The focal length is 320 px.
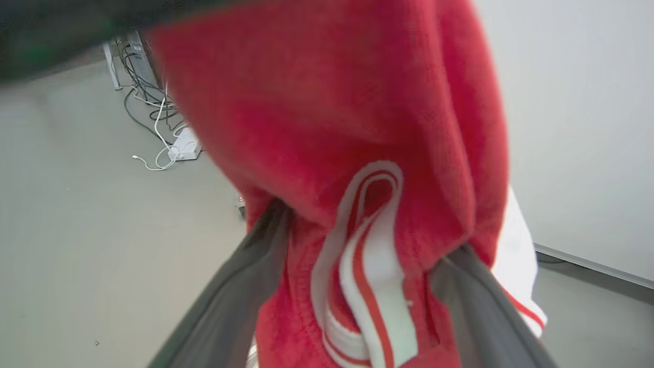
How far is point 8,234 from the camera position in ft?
3.047

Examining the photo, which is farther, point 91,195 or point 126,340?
point 91,195

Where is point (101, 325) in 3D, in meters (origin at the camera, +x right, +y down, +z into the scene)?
(-0.456, 0.287, 0.669)

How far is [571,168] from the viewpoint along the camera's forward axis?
20.23 inches

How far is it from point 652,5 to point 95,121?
1833 millimetres

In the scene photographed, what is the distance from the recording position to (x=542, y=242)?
0.615 m

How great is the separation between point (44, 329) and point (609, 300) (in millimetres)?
1167

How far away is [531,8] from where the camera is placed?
437 millimetres

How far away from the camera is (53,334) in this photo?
0.663 metres

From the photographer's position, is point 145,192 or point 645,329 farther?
point 145,192

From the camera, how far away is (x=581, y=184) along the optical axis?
51.6cm

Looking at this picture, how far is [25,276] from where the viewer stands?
0.795 meters

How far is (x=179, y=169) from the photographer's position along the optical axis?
1119mm

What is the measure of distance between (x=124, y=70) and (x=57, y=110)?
0.381m

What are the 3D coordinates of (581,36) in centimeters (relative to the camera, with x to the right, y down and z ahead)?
(36.4, -21.3, 41.7)

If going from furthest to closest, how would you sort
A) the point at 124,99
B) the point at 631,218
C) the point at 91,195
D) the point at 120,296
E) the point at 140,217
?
the point at 124,99
the point at 91,195
the point at 140,217
the point at 120,296
the point at 631,218

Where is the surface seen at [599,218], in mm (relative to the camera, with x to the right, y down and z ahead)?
(497, 63, 527)

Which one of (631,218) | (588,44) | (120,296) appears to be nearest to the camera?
(588,44)

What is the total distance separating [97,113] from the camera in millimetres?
1573

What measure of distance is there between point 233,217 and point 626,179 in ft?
2.835

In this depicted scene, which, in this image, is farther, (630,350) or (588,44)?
(630,350)

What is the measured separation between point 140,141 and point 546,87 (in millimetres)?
1348

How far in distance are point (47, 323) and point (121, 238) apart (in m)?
0.240
